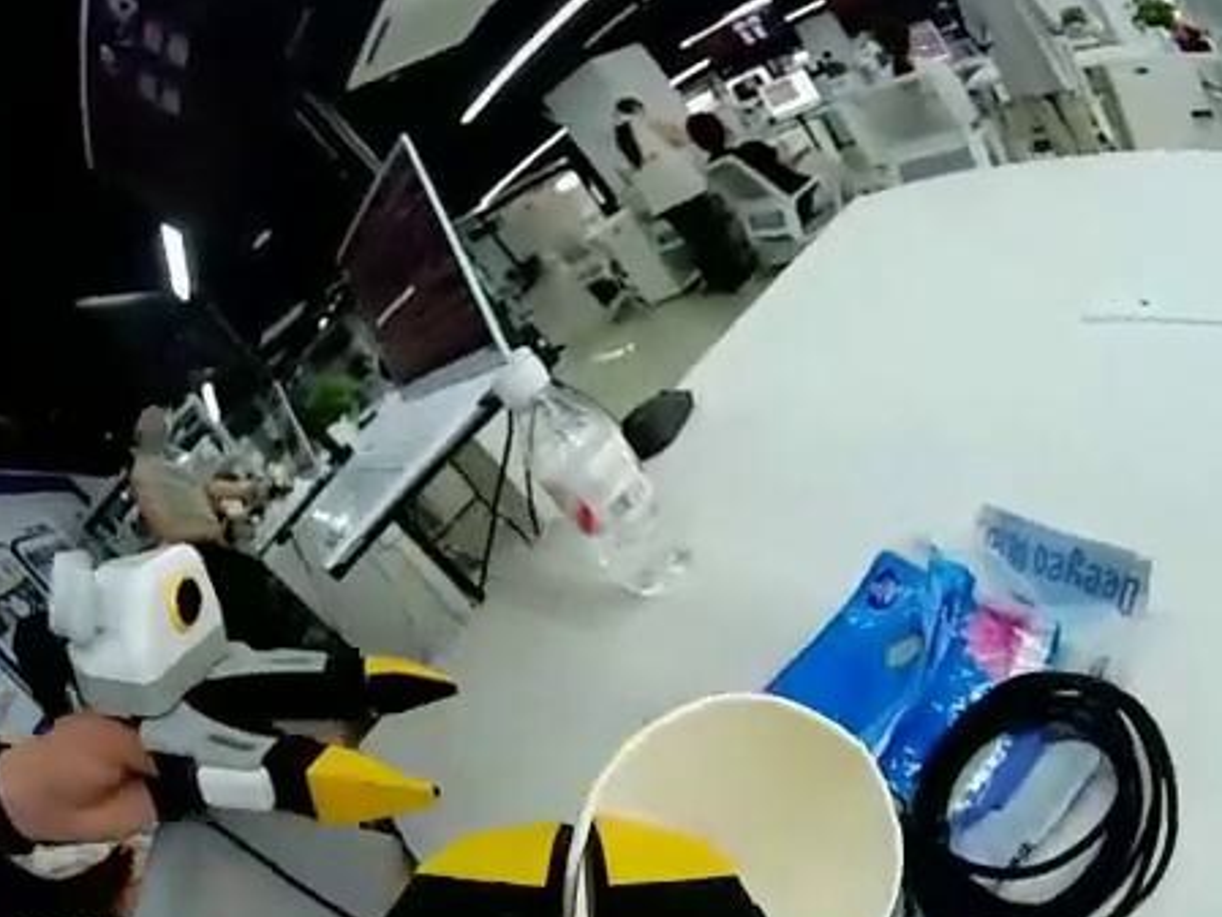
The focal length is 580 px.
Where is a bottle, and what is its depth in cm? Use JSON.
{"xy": [583, 463], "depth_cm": 33.0}
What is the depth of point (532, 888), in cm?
7.5
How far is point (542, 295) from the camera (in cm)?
435.7
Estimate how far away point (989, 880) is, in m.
0.129
